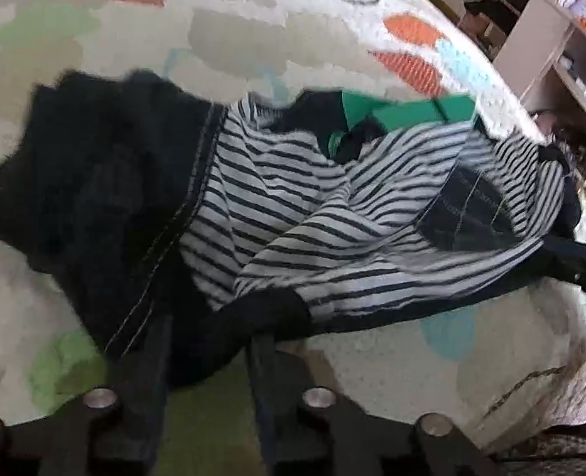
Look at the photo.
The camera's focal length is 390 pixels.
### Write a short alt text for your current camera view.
Rumpled striped and black cloth on a pale, color-spotted surface.

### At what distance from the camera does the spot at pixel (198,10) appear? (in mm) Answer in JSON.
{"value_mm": 305}

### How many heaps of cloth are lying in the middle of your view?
Just one

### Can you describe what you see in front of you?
A crumpled heap of black and black-and-white striped fabric, with a bit of green showing, lies on a pale surface printed with colored spots, and dark gripper parts show at the bottom edge.

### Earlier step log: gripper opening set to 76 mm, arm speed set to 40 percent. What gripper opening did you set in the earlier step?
I set the gripper opening to 76 mm.

